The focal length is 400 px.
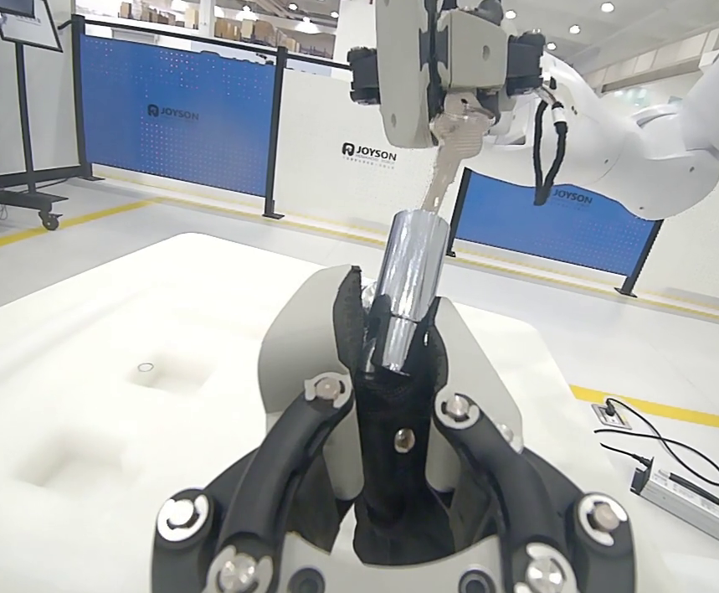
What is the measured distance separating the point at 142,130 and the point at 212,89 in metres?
0.673

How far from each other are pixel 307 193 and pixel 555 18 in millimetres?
4478

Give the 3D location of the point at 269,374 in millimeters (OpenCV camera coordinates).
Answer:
(-23, 20, 105)

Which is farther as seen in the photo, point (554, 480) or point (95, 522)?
point (95, 522)

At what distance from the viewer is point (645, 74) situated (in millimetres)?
4647

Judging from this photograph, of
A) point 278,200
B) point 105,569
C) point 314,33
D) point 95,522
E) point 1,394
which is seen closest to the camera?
point 105,569

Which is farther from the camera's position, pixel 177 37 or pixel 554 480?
pixel 177 37

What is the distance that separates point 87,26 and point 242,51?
1.209 m

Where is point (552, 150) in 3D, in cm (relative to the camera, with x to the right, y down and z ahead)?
(13.3, -10.1, 26.5)

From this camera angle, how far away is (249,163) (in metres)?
3.180

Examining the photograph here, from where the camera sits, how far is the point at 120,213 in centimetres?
270.9

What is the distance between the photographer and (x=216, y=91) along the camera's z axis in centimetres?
300.6

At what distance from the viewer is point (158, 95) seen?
3.075 m

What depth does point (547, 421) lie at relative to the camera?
397 millimetres

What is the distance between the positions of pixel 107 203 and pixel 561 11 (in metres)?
5.695

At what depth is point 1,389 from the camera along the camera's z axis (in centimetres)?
25.1

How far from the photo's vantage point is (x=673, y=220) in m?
2.762
